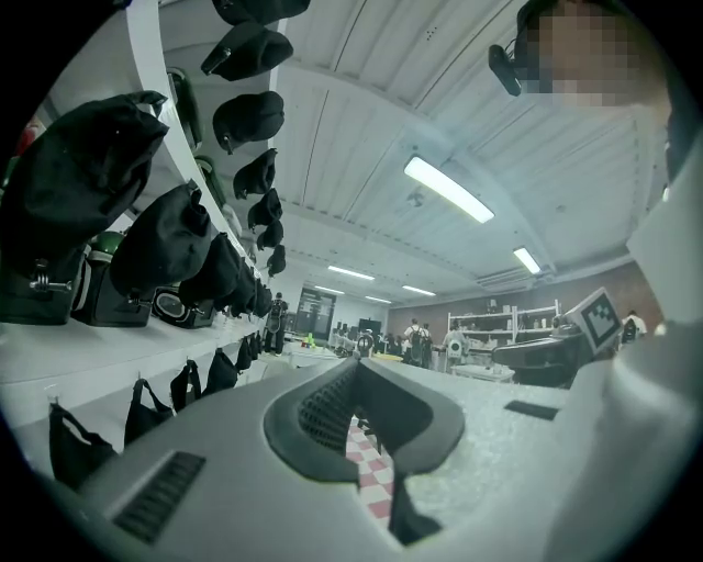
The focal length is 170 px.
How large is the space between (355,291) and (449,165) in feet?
12.36

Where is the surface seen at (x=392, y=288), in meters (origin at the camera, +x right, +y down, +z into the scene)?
(1.124, 0.307, 4.711)

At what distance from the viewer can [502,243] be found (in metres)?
2.33

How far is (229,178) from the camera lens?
0.60 m

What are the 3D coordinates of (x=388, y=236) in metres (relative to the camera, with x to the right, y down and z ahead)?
(0.633, -0.755, 2.963)

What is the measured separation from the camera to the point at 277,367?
1220 millimetres

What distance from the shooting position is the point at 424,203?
202.8cm

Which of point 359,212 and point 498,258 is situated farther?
point 498,258

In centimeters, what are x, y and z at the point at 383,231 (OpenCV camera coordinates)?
(52.8, -81.8, 282.4)

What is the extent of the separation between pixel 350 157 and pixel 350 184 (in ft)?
1.33

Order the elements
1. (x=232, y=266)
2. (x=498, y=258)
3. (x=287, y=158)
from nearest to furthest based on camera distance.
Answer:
(x=232, y=266)
(x=287, y=158)
(x=498, y=258)

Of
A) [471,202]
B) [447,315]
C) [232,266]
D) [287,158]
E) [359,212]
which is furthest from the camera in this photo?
[447,315]

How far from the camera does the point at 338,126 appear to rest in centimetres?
124.5

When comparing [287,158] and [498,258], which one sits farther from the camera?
[498,258]

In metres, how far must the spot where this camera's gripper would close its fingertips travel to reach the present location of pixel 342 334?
4.78

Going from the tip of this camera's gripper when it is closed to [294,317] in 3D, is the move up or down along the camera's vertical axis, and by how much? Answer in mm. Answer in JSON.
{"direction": "down", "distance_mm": 1069}

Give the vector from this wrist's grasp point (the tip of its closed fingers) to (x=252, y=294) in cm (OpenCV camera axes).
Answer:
(-46.1, 2.3, 56.1)

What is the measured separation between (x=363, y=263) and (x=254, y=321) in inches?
124.79

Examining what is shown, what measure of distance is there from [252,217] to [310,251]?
11.234 feet

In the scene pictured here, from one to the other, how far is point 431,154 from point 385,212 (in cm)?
109.3

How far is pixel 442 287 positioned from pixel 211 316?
17.644 ft

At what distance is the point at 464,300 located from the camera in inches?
169.53

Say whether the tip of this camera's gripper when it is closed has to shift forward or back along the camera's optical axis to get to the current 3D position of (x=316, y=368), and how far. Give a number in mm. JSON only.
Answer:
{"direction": "back", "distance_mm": 24}

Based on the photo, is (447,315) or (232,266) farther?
(447,315)

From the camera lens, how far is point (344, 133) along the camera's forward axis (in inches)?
51.51

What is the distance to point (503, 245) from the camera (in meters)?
2.38

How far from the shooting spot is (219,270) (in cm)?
38.4
